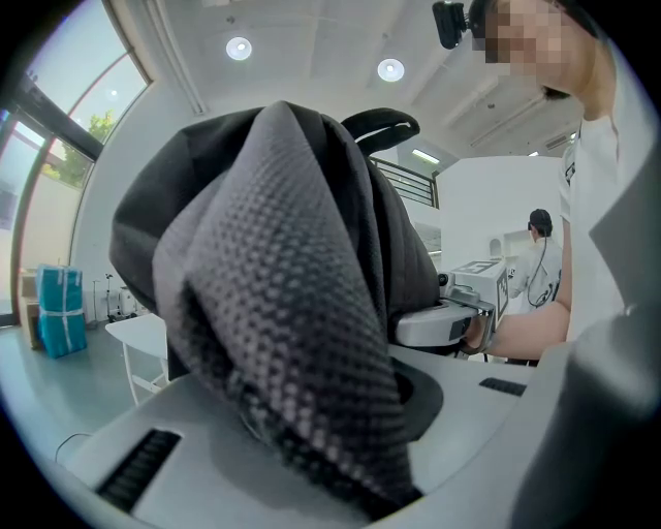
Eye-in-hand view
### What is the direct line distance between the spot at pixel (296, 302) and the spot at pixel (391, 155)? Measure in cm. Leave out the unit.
425.1

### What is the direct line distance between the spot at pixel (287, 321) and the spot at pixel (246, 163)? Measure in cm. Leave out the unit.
19.9

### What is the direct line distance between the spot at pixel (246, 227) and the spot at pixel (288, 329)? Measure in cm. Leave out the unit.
12.1

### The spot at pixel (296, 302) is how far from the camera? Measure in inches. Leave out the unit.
6.2

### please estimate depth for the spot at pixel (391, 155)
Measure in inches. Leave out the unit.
124.1

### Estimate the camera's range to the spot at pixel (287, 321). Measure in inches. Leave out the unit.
6.0

